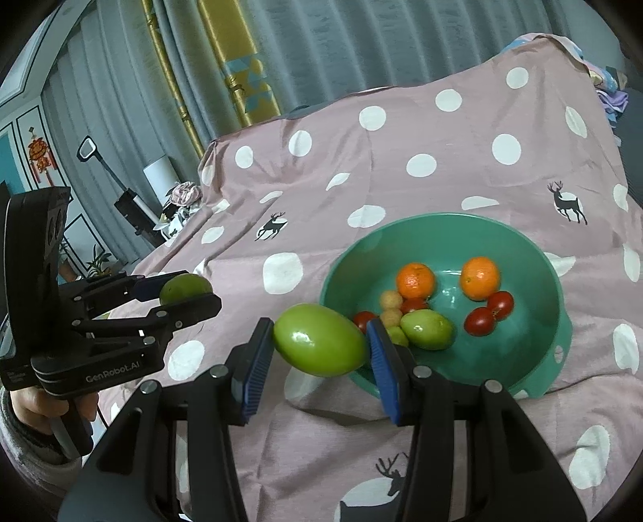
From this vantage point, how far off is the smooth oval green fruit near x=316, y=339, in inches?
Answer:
3.9 in.
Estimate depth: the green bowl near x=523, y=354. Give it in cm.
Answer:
15.3 cm.
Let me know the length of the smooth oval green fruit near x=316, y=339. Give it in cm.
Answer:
4.3 cm.
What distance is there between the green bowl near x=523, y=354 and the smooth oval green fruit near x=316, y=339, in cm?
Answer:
19.4 cm.
